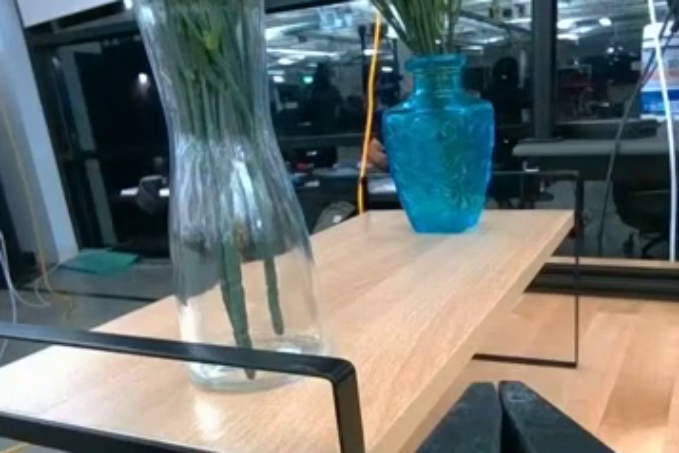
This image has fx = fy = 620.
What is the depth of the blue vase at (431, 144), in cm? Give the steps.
Real span ≈ 8.2 cm
Opposite edges: (387, 144), (493, 144)
Apparent span = 493 − 387 = 106 px
Depth = focal length × real span / apparent span = 620 × 8.2 / 106 = 48.0 cm
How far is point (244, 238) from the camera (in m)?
0.220
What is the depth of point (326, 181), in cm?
226.4
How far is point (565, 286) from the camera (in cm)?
79.5
